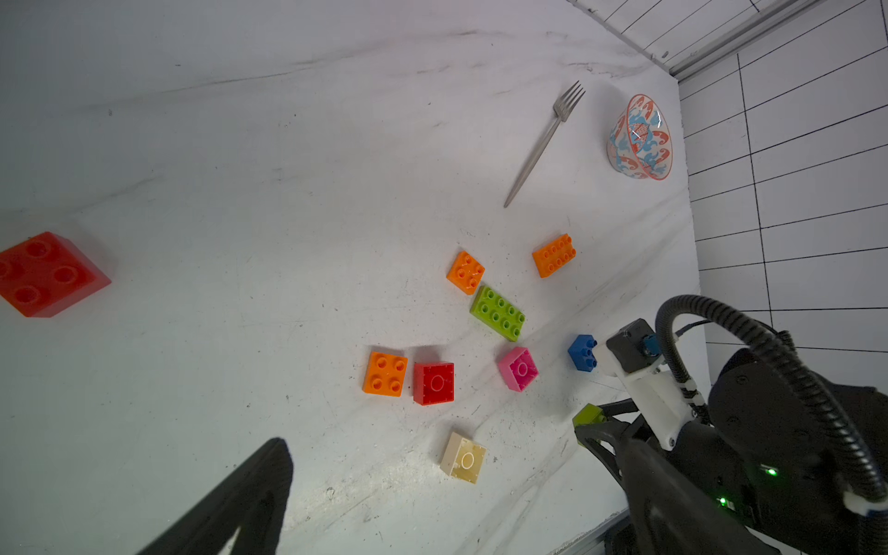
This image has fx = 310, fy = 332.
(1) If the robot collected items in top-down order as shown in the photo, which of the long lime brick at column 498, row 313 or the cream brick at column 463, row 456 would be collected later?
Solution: The cream brick.
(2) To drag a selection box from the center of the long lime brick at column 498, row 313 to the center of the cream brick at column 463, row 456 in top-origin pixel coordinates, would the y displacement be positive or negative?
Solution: Positive.
